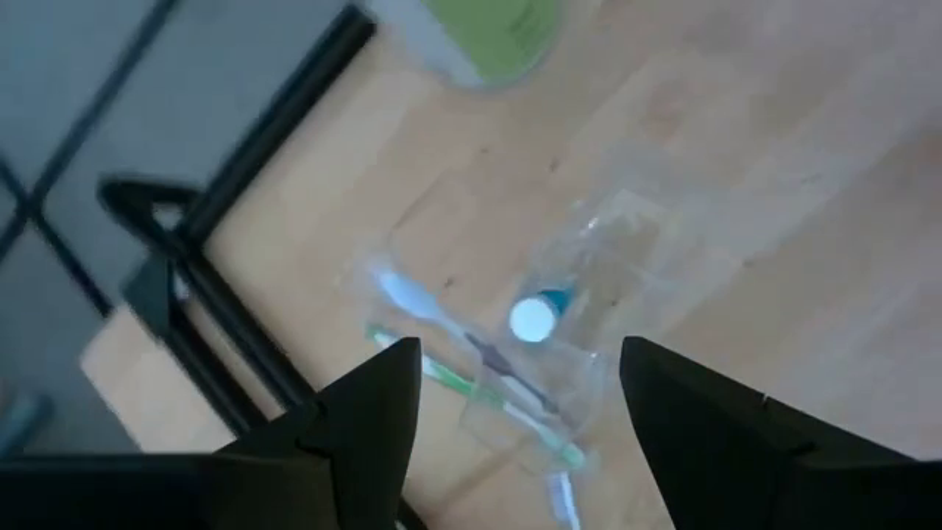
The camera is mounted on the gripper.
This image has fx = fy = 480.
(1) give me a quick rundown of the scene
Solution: Wrist view looking down at a light wooden surface, with two black jaws at the bottom edge. Toothbrushes and a small white-capped item sit among clear plastic pieces, and part of a white and green container shows at the top. Black bars run along the left side with a grey-blue area beyond them.
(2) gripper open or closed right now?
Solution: Open
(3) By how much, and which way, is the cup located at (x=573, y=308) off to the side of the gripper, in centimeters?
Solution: 5.8 centimetres to the right
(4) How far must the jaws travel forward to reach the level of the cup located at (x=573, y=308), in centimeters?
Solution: 20.7 centimetres
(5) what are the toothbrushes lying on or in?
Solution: Clear plastic on the wooden surface
